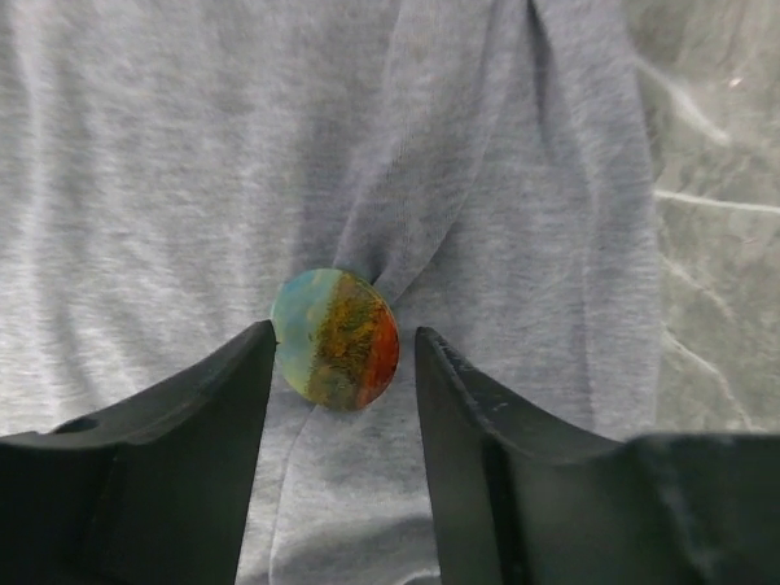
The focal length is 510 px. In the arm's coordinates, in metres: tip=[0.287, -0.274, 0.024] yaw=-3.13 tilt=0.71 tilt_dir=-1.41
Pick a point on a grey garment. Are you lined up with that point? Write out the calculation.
Grey garment: pixel (182, 136)
Spot straight below the gripper: (343, 336)
Error right in the picture: about -0.052 m
Error up in the picture: about 0.058 m
Picture right, in the arm's axes = (cos(yaw), sin(yaw)) = (cos(-3.13), sin(-3.13)) = (-1.000, -0.012)
Picture up, in the arm's axes = (-sin(yaw), cos(yaw)) = (0.012, -1.000)
Move = error right * picture right + error up * picture up = -0.052 * (-1.000, -0.012) + 0.058 * (0.012, -1.000) = (0.053, -0.057) m
New position = tip + move = (0.287, -0.274) + (0.053, -0.057) = (0.340, -0.331) m
Distance to move = sqrt(0.053^2 + (-0.057)^2) = 0.078 m
Lined up (within 0.02 m)? 0.078 >= 0.02, so no
